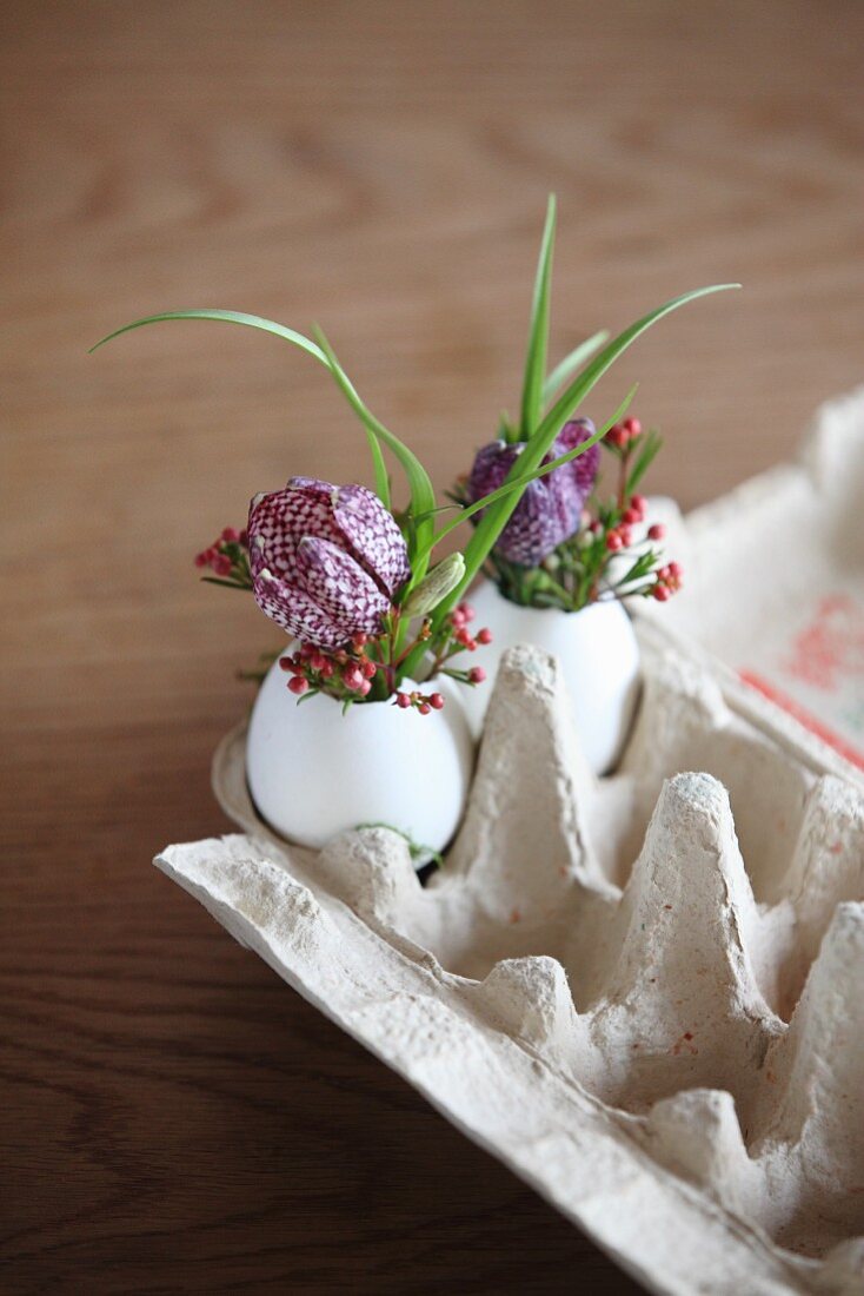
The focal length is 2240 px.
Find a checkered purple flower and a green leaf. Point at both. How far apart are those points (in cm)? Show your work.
Checkered purple flower: at (325, 560), depth ≈ 41.2 cm
Green leaf: at (550, 435), depth ≈ 43.4 cm
Offset in the image plane ≈ 4.9 cm
Depth offset = 43.4 - 41.2 = 2.2 cm
Distance = sqrt(offset in the image plane^2 + depth offset^2) = sqrt(4.9^2 + 2.2^2) = 5.4 cm
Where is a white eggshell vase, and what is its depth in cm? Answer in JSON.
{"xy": [358, 765], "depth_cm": 44.8}
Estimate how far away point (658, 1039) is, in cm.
42.4
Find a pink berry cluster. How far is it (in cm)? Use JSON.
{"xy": [385, 665], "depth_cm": 44.1}
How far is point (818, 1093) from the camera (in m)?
0.402
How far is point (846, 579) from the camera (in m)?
0.587
